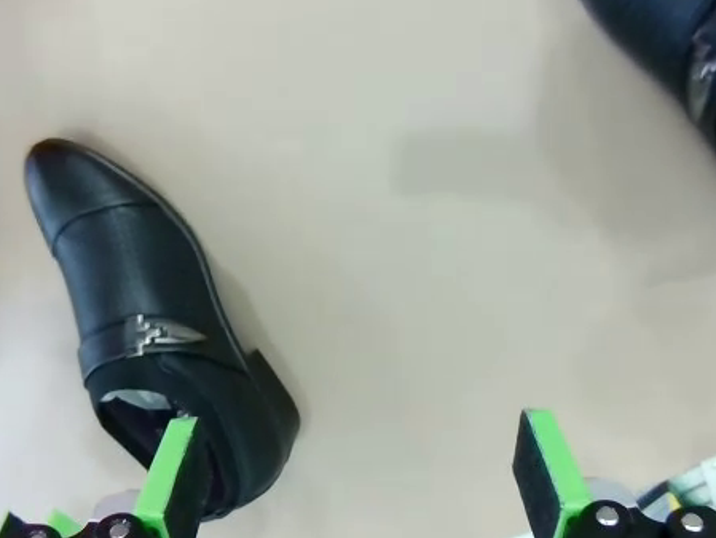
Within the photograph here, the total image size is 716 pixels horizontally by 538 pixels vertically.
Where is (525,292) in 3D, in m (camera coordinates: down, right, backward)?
(0.014, 0.097, -0.327)

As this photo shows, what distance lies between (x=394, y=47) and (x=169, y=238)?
0.178 metres

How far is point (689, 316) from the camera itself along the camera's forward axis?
0.305 m

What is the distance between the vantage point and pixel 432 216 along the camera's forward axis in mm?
325

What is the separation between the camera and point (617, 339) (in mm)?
322

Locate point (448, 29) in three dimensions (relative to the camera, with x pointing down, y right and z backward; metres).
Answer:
(-0.127, 0.048, -0.287)

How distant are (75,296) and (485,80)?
0.275m

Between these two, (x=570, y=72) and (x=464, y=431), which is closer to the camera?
(x=570, y=72)

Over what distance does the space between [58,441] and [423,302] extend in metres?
0.389

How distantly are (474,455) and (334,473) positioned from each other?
0.106m

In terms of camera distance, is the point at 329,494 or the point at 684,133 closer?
the point at 684,133

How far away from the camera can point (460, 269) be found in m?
0.332

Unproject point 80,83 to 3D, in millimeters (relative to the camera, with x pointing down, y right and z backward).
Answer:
(-126, -190, -351)

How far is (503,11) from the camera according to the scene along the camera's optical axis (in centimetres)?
27.6

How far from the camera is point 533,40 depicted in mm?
278

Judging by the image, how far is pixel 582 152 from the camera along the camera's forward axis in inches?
11.47

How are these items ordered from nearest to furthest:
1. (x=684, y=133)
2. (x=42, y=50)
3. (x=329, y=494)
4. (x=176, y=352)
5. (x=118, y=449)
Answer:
(x=684, y=133)
(x=176, y=352)
(x=42, y=50)
(x=329, y=494)
(x=118, y=449)

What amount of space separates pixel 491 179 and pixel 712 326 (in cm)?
16.4

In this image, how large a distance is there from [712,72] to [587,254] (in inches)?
5.36

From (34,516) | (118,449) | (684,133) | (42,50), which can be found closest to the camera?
(684,133)

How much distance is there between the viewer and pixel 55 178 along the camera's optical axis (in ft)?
1.114

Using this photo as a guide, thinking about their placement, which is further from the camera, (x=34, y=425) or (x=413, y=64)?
(x=34, y=425)

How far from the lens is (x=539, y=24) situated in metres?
0.273
